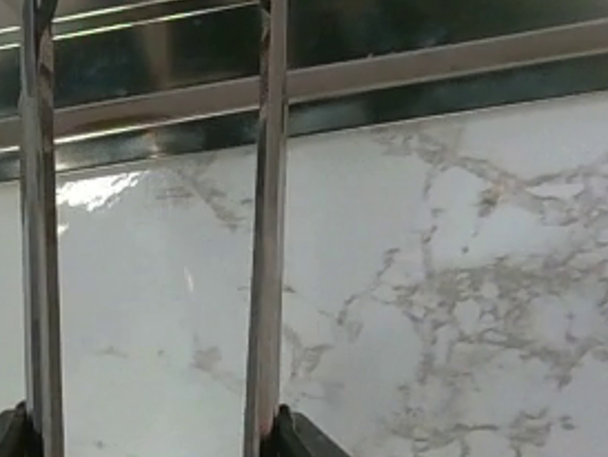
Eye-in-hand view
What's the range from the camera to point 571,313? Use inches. It's about 9.8 in away.
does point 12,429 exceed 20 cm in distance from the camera No.
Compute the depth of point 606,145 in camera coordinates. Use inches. Roughly 9.8 in.
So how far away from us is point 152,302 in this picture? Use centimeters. The camera is 24.9 cm from point 152,302.
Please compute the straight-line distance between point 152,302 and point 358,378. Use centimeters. They're about 6.3 cm apart.
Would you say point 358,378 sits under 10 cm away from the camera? No.
